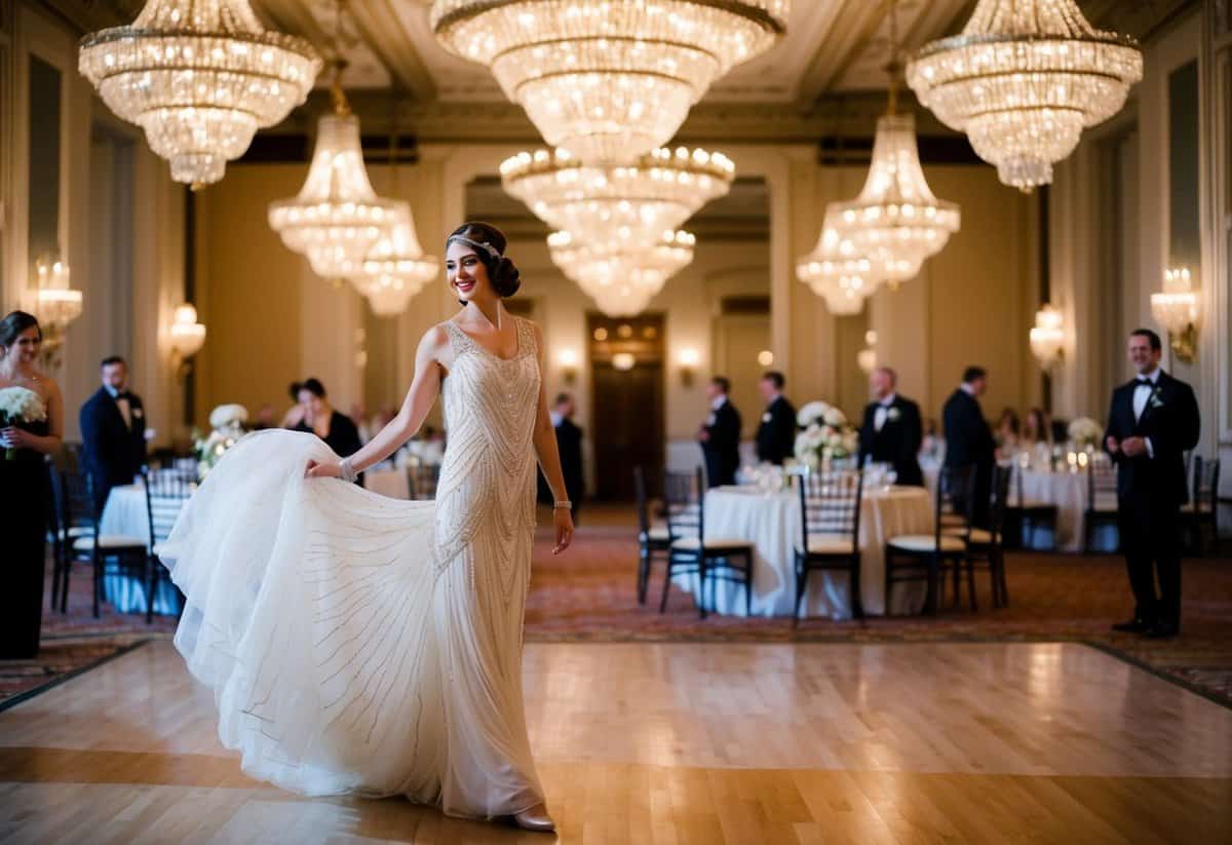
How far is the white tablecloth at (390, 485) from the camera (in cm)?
1223.4
